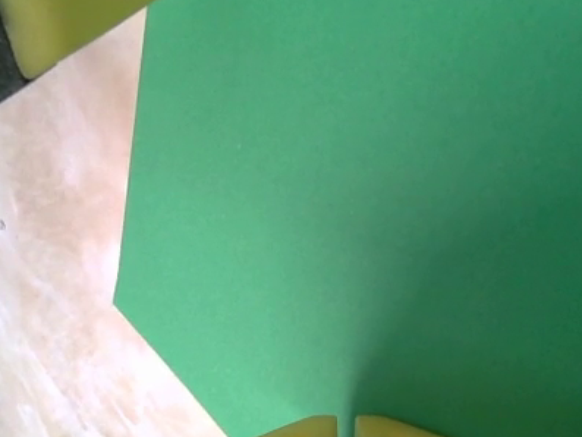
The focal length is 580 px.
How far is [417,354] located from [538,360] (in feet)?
0.06

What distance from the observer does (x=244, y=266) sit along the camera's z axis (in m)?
0.10

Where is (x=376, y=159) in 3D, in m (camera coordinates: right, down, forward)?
(0.011, -0.008, 0.074)

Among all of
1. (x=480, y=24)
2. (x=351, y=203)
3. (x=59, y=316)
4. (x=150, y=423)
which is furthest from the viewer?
(x=59, y=316)

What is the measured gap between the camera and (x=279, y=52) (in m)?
0.08

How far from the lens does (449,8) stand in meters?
0.06

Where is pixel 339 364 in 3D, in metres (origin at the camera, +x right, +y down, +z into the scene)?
(0.008, 0.023, 0.090)

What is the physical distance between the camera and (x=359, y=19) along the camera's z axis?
0.230ft

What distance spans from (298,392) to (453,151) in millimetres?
53

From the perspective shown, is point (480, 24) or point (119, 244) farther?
point (119, 244)

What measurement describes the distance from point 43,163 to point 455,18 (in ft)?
0.39

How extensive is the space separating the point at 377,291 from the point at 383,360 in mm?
11

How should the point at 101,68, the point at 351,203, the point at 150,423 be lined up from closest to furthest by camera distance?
the point at 351,203 → the point at 101,68 → the point at 150,423

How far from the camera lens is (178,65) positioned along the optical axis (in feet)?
0.32

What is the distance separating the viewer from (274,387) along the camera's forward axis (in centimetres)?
10.3

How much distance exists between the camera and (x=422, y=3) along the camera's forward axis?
0.06 m

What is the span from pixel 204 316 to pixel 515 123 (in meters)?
0.07

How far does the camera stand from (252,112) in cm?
8.8

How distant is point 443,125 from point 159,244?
0.07m

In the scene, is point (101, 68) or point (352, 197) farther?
point (101, 68)

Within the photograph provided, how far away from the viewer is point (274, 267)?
95mm

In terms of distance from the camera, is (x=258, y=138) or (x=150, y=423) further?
(x=150, y=423)

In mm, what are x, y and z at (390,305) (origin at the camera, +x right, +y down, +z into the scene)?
(14, 12, 80)
